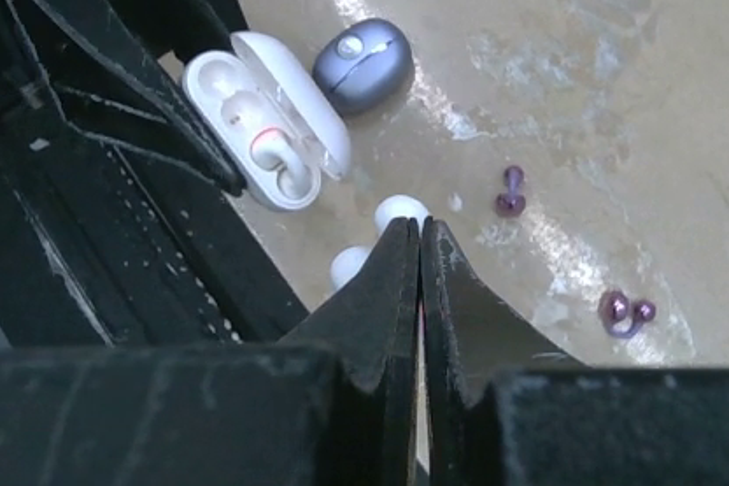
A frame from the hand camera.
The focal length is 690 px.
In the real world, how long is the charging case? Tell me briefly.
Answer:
From one end to the other, the charging case is roughly 6.1 centimetres.
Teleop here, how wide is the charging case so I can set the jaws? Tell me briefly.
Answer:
In reality, the charging case is 3.9 centimetres wide.
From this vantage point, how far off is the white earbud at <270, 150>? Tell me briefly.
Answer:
The white earbud at <270, 150> appears at a camera distance of 24.6 centimetres.
